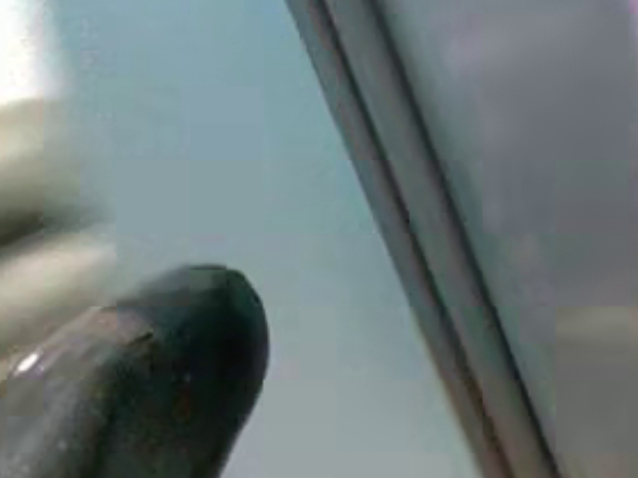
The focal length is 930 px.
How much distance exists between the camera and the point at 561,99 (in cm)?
8.7

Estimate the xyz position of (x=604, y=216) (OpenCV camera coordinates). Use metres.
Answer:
(0.028, -0.002, 0.089)

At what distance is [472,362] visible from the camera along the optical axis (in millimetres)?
108

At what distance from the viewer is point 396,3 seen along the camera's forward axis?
98 mm

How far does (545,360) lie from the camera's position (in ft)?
0.325

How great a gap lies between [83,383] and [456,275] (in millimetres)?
48

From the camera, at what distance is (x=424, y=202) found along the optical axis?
0.339ft

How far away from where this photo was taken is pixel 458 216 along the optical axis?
3.95 inches

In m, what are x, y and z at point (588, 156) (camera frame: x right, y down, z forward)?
(0.026, -0.008, 0.087)

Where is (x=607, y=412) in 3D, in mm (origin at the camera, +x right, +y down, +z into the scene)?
(32, 19, 98)

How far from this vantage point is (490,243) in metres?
0.099

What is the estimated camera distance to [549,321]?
97 mm

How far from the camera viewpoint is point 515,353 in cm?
10.2

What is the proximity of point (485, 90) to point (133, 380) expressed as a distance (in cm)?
4.4
